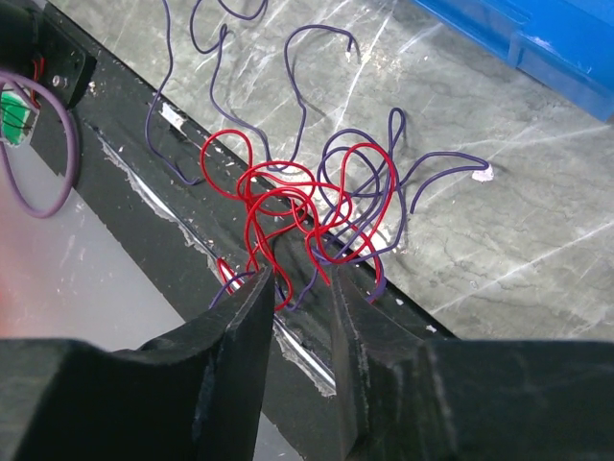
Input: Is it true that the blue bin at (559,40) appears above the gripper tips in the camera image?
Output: yes
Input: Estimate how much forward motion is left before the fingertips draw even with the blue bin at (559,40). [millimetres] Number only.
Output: 44
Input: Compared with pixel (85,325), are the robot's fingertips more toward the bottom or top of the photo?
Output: top
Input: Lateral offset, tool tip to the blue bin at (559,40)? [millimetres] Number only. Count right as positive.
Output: 85
